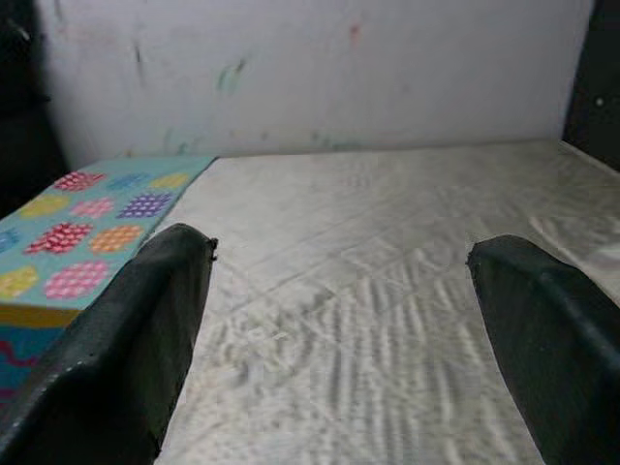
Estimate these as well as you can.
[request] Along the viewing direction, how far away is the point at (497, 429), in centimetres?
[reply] Close to 47.9 centimetres.
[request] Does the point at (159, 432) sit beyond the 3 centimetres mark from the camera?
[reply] Yes
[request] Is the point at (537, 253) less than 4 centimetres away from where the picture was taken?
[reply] No
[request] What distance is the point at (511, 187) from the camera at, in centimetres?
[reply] The point at (511, 187) sits about 103.8 centimetres away.
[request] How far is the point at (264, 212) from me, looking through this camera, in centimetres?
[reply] Around 102.0 centimetres.
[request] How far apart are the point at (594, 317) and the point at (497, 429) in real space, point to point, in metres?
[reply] It's about 0.506 metres.
